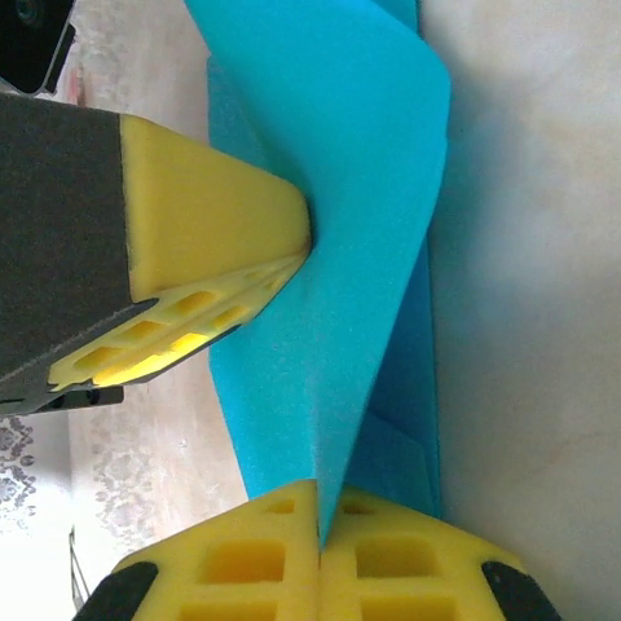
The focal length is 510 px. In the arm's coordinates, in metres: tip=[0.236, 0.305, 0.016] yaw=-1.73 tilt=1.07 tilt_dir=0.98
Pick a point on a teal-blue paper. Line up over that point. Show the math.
Teal-blue paper: pixel (339, 89)
Going straight down, the gripper lands at: (369, 494)
Error right in the image: about 0.001 m
Error up in the image: about 0.075 m
Image right, in the arm's axes = (cos(yaw), sin(yaw)) = (cos(-1.73), sin(-1.73)) = (-0.159, -0.987)
Image up, in the arm's axes = (-sin(yaw), cos(yaw)) = (0.987, -0.159)
Move = error right * image right + error up * image up = 0.001 * (-0.159, -0.987) + 0.075 * (0.987, -0.159) = (0.074, -0.013) m
Goal = tip + move = (0.236, 0.305) + (0.074, -0.013) = (0.310, 0.292) m
Length of the move = sqrt(0.074^2 + (-0.013)^2) = 0.075 m
Lined up before the move (within 0.02 m)? 0.075 >= 0.02, so no
